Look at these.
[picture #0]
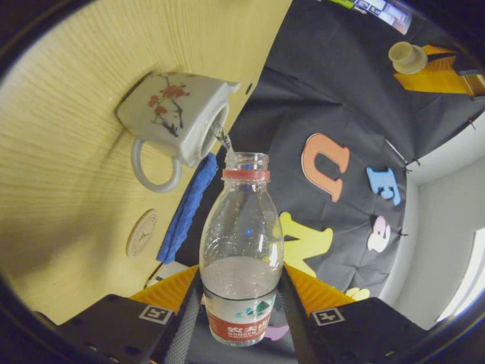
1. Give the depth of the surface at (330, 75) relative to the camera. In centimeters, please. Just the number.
74.3
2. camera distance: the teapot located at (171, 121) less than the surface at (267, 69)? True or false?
True
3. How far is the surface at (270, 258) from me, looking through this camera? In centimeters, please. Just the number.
10.2
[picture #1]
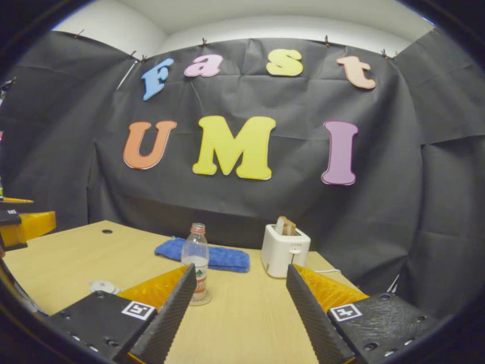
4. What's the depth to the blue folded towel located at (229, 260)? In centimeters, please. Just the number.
57.1
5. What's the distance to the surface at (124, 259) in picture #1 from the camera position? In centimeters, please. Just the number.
47.5
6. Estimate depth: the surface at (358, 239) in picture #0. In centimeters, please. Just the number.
80.8
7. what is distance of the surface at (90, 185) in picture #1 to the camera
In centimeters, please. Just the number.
94.9
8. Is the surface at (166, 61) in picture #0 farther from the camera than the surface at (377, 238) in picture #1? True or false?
False
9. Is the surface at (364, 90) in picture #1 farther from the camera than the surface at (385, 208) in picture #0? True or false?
False
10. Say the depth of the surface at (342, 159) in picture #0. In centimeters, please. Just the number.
91.7
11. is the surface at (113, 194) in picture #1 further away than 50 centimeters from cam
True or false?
True
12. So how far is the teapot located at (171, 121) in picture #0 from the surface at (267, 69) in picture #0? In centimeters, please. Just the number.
112.7
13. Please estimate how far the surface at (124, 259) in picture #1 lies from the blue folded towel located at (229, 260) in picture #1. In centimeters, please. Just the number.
36.9
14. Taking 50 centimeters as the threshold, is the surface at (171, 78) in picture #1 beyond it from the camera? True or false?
True
